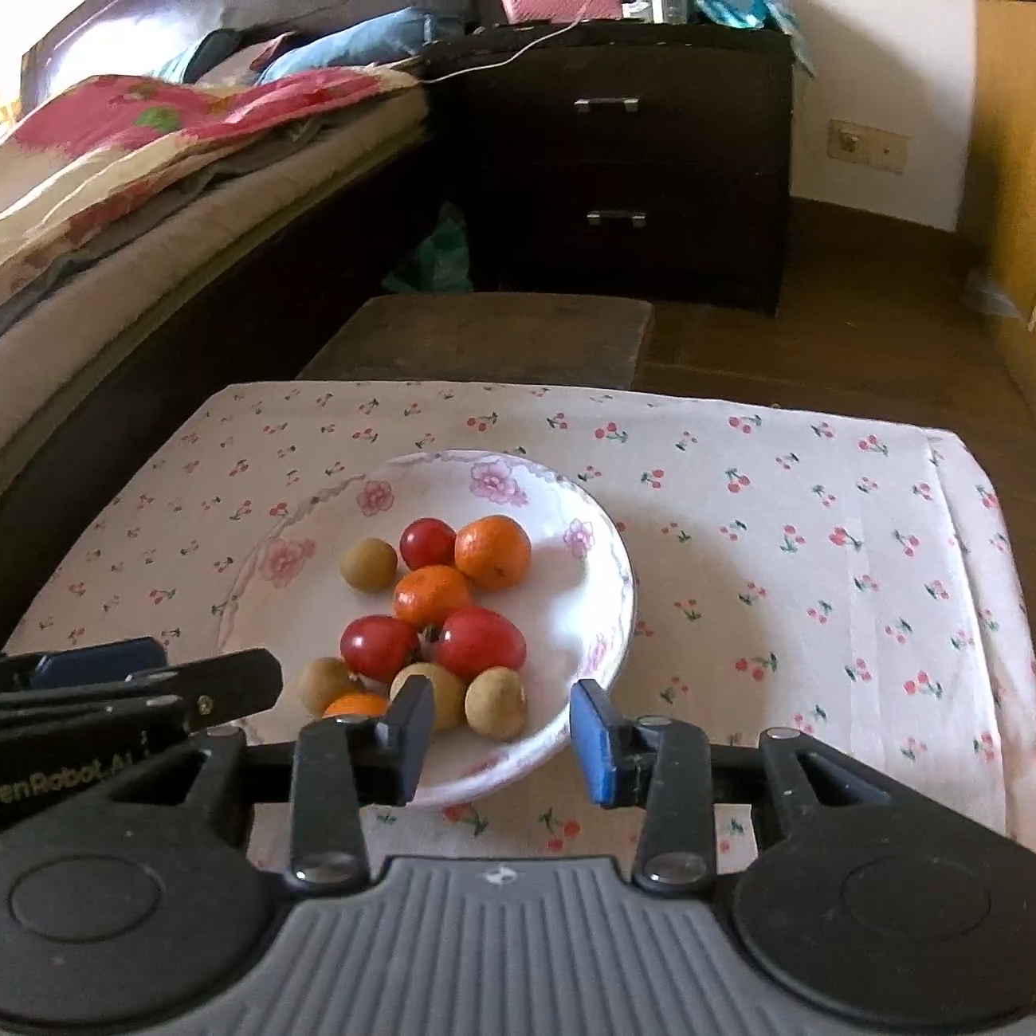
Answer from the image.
1. Flicking between left and right images of a stereo camera here, which would appear to jump less: the brown fruit seen at <495, 702> or the dark drawer chest?
the dark drawer chest
2. Suppose the image is rotated 180 degrees. Which of the dark drawer chest or the brown fruit seen at <495, 702> would end up nearer the bottom edge?
the dark drawer chest
3. Would the dark drawer chest need a longer hook than the brown fruit seen at <495, 702> to pull it in to the camera?
yes
4. If the image is covered over from the top downward, is the brown fruit seen at <495, 702> hidden before the dark drawer chest?
no
